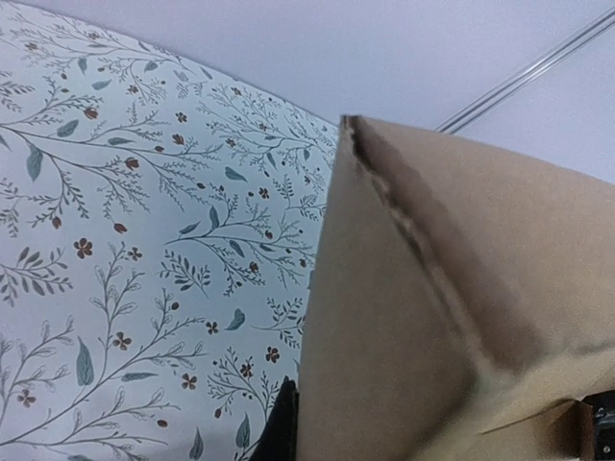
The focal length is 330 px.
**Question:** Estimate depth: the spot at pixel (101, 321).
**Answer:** Approximately 206 mm.

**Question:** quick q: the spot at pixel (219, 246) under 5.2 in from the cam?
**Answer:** No.

